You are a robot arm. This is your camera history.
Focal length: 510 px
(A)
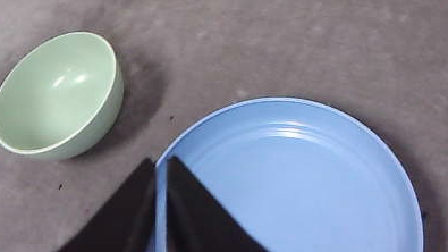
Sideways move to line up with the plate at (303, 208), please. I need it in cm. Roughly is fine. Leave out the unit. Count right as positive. +10
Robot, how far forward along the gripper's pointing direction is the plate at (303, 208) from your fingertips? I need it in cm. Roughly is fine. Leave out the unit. 20
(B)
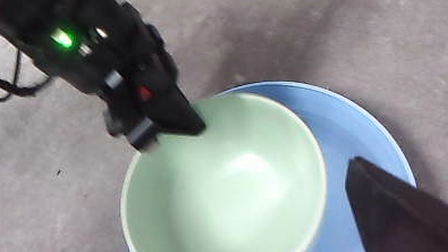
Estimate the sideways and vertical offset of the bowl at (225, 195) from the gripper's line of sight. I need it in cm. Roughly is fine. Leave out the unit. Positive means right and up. +5, -16
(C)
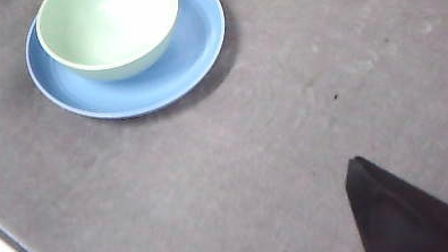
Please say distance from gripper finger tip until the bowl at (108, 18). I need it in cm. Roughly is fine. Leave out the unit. 42
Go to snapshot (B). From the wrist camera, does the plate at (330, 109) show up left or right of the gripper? right
